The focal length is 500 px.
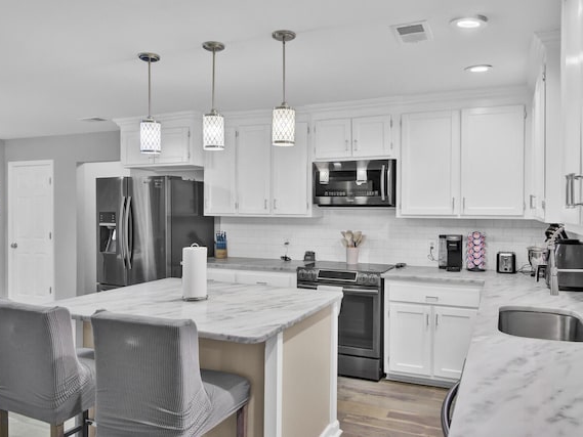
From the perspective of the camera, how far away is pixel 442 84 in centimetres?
380

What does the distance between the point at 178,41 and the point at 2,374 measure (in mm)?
1942

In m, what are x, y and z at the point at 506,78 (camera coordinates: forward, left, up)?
(3.61, -1.58, 1.03)

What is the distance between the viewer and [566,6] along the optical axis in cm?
167

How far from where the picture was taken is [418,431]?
3.17m

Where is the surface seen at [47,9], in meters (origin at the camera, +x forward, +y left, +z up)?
(2.48, 1.20, 1.03)

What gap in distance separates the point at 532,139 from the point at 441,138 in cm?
70

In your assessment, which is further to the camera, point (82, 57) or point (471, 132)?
point (471, 132)

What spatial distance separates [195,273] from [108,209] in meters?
2.77

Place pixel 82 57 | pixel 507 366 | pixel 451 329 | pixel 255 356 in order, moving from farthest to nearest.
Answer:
pixel 451 329
pixel 82 57
pixel 255 356
pixel 507 366

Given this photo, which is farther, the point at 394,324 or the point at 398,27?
the point at 394,324

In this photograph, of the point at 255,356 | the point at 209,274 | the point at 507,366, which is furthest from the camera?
the point at 209,274

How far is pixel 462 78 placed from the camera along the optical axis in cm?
362

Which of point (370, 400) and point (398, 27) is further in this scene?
point (370, 400)

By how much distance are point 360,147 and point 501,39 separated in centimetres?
177

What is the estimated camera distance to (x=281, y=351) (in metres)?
2.28

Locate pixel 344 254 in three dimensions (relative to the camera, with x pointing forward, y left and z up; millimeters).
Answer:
(4875, -525, -353)

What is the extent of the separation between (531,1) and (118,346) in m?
2.36

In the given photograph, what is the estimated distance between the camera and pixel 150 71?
3.33 metres

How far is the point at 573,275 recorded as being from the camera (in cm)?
308

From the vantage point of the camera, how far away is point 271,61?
3276 mm

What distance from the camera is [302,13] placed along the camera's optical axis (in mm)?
2468

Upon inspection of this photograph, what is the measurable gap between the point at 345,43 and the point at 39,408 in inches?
94.7
